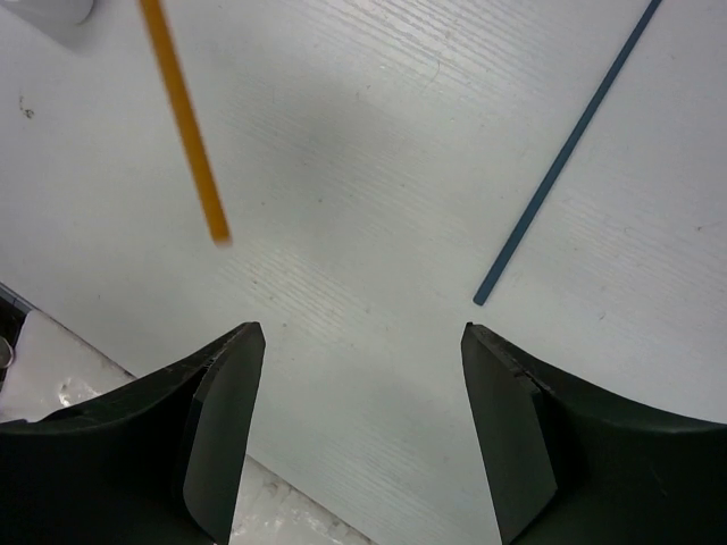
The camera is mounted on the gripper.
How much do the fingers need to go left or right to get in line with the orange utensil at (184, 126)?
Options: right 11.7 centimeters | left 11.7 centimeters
left 11.7 centimeters
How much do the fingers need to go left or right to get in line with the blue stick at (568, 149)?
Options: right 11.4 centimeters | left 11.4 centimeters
right 11.4 centimeters
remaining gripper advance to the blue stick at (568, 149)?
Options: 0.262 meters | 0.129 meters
0.129 meters
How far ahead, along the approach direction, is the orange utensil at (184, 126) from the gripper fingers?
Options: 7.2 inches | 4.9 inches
7.2 inches
